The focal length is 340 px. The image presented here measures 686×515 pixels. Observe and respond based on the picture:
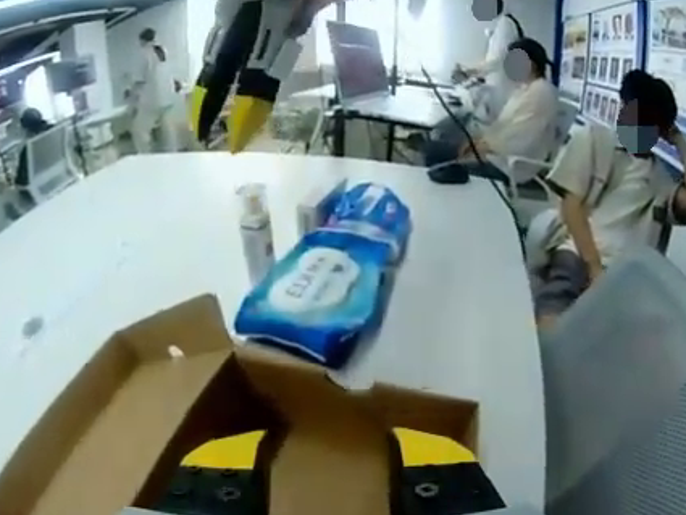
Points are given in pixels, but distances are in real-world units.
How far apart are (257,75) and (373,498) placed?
1.029 feet

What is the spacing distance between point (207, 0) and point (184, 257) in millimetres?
5438

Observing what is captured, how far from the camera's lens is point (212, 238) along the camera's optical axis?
19.26 inches

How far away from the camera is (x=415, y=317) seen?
1.160ft

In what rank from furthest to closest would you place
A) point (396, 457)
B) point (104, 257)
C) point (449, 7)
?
point (449, 7)
point (104, 257)
point (396, 457)

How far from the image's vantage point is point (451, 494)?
6.4 cm

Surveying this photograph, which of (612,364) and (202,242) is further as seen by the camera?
(202,242)

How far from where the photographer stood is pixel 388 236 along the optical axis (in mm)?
424

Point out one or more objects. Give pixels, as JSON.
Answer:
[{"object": "mesh chair", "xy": [657, 431]}]

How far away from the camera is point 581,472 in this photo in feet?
0.594

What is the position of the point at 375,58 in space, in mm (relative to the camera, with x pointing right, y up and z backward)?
(107, 635, -954)

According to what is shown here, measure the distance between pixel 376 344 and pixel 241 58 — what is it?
28.9 centimetres

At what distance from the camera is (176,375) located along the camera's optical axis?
0.684 ft

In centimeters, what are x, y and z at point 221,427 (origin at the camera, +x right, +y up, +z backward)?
(-7.6, -10.5, -18.5)

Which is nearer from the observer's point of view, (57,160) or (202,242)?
(202,242)

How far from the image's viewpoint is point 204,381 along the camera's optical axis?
0.182 m

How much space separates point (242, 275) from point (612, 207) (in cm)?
108.8

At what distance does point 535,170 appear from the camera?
149.8 cm
